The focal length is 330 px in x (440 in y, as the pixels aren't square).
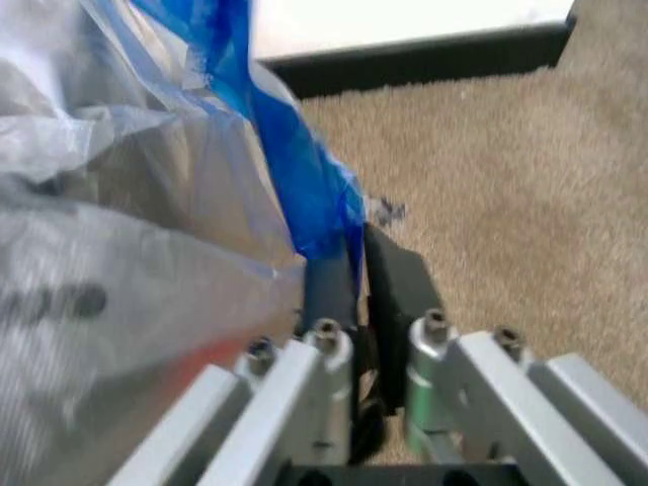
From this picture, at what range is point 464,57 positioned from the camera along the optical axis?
0.43m

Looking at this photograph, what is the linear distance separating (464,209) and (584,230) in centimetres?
12.8

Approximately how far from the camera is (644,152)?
0.39 m

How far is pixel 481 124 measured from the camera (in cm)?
41.6

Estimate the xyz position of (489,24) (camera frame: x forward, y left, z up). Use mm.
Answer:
(405, -211, 206)

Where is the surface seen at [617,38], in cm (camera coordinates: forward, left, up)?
(47.2, -43.2, 22.5)

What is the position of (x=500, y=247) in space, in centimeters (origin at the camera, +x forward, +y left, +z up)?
(34.9, -19.3, -0.2)

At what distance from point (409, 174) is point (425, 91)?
0.11 metres

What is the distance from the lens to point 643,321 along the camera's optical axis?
0.31m

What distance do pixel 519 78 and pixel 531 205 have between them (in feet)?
0.53

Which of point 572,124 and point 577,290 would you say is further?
point 572,124

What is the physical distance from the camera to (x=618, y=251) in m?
0.34

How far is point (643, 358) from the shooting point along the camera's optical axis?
297 mm

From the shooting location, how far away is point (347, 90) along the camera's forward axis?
43.8 centimetres

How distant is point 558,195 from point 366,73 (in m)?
0.25

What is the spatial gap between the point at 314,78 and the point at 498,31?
238 mm

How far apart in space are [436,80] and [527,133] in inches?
4.88

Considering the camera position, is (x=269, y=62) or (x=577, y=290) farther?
(x=269, y=62)

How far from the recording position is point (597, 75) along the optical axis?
0.44 m

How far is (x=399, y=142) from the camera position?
40.9 centimetres
